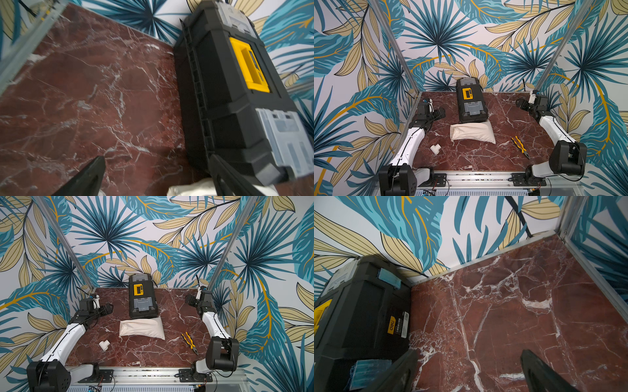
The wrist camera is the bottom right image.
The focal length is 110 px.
Q: Would the labelled toolbox located at (365, 306) remain out ahead of the end effector after it moves 0.1 m forward?
A: Yes.
Q: How far to the side of the end effector does the labelled toolbox located at (365, 306) lie?
A: Left by 0.263 m.
